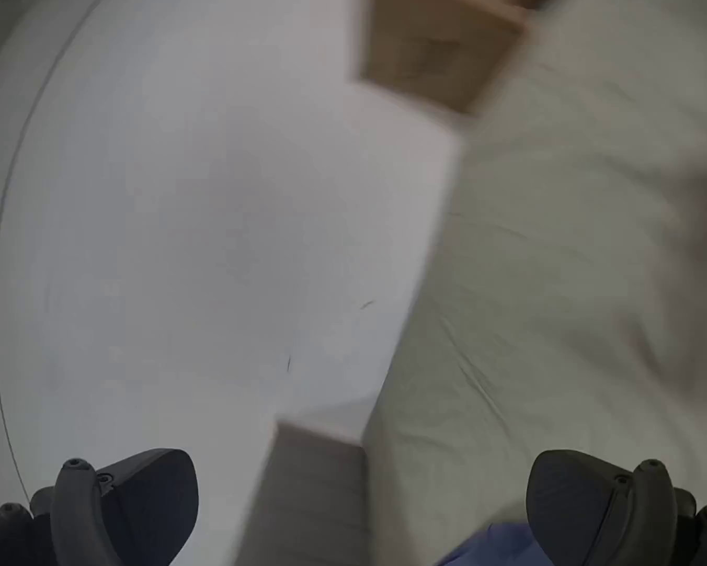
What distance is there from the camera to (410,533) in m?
0.46

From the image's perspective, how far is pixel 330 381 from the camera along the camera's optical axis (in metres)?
1.16

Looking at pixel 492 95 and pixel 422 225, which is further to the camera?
pixel 422 225

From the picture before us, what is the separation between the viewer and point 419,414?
27.79 inches

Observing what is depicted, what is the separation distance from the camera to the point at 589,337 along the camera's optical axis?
11.74 inches

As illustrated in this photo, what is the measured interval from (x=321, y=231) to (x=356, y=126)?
0.46 m

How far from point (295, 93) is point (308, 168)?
354 millimetres

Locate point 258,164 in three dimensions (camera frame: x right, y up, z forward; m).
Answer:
(-0.372, 0.472, 1.086)

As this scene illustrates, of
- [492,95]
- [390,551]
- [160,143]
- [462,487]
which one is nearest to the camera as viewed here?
[462,487]

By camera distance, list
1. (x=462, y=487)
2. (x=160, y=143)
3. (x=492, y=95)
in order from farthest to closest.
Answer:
(x=160, y=143) → (x=492, y=95) → (x=462, y=487)

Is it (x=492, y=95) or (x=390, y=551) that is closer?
(x=390, y=551)

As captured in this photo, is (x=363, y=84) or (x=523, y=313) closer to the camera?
(x=523, y=313)

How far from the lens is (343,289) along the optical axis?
3.745ft

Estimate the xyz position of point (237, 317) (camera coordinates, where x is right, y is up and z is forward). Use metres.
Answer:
(-0.460, -0.129, 1.119)

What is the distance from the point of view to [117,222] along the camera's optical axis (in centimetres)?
105.0

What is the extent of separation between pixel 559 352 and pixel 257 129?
1.23m

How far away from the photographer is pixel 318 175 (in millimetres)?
1107

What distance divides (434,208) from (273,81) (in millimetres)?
869

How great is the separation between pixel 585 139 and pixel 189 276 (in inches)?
51.05

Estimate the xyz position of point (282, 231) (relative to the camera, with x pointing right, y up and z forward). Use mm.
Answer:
(-271, 197, 1110)

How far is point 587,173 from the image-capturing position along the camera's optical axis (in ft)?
1.19

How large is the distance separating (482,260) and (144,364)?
1.39m

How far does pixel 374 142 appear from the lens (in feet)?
3.67
